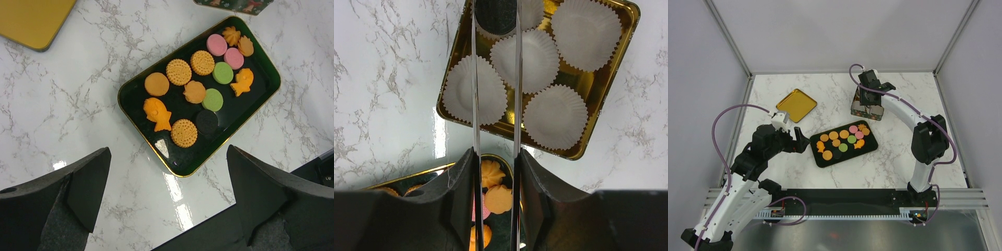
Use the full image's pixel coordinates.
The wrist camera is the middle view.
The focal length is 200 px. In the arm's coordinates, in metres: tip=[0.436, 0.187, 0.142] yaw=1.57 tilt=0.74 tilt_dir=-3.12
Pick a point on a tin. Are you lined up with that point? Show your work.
Tin: pixel (584, 83)
Spot straight below the gripper: (499, 135)
Offset right in the picture: about 0.102 m
Offset up in the picture: about 0.058 m
Picture right, in the arm's axes = (cos(yaw), sin(yaw)) = (cos(1.57), sin(1.57)) = (0.001, 1.000)
Picture up, in the arm's axes = (-sin(yaw), cos(yaw)) = (-1.000, 0.001)
Move = offset right * picture right + offset up * picture up = 0.102 * (0.001, 1.000) + 0.058 * (-1.000, 0.001) = (-0.058, 0.102) m
Goal = tip + move = (0.436, 0.187) + (-0.058, 0.102) = (0.378, 0.289) m
Length of the move = sqrt((-0.058)^2 + 0.102^2) = 0.117 m
Lined up (within 0.02 m)? 0.117 >= 0.02, so no
